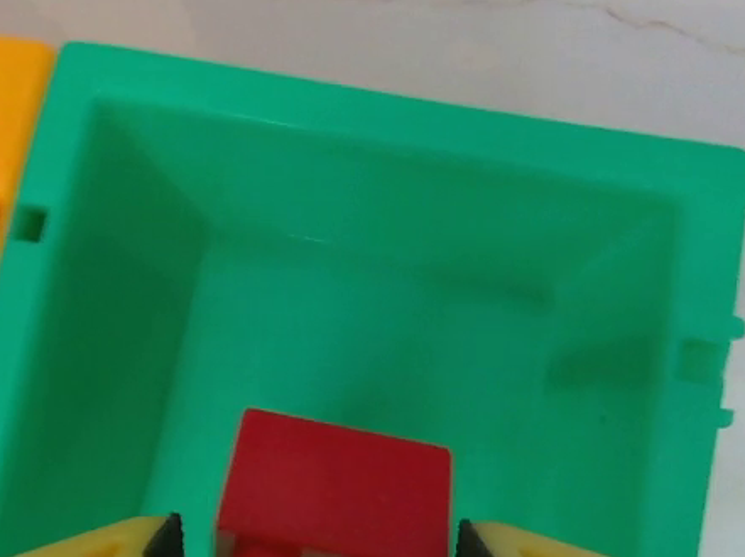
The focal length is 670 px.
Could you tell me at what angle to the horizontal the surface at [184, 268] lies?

~88 degrees

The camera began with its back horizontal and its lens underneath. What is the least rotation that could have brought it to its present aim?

~11 degrees

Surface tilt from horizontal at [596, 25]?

~0 degrees

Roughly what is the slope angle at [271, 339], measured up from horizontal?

~3 degrees

